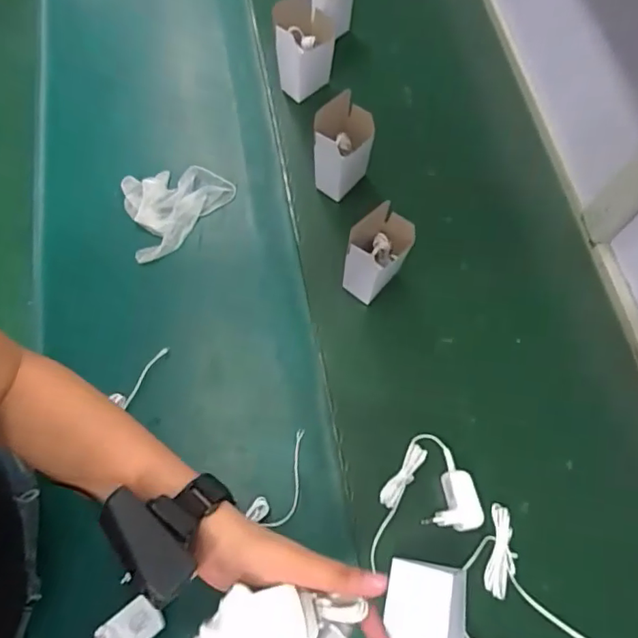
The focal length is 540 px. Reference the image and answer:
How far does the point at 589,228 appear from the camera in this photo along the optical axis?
76.1cm

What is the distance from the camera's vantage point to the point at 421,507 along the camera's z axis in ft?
2.01

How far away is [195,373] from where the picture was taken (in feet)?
2.27

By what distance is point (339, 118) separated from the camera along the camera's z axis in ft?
2.21

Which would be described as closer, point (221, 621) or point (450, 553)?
point (221, 621)

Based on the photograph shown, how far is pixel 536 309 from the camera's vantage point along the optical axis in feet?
2.35

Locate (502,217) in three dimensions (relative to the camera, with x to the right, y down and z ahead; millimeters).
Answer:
(246, -137, 733)

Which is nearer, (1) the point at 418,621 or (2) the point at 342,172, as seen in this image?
(1) the point at 418,621

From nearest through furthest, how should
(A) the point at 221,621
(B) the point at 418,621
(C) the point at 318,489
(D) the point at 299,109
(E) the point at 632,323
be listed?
(A) the point at 221,621, (B) the point at 418,621, (C) the point at 318,489, (E) the point at 632,323, (D) the point at 299,109

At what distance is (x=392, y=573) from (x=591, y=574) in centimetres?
21.9

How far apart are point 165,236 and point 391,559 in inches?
19.28

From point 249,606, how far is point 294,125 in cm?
70.1

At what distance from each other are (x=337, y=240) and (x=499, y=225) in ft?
0.72

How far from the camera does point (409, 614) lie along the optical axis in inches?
21.12

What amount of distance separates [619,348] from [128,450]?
589mm

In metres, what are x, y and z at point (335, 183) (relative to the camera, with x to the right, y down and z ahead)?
(0.023, -0.188, 0.754)

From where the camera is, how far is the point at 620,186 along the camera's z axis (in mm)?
700

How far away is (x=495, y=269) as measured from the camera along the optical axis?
0.74 m

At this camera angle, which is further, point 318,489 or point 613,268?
point 613,268

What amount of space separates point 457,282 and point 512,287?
70 mm

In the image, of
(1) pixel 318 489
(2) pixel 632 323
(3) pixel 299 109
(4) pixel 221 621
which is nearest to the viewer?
(4) pixel 221 621

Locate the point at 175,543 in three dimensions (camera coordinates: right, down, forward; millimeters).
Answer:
(-88, 138, 332)

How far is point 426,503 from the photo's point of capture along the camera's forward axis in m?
0.62
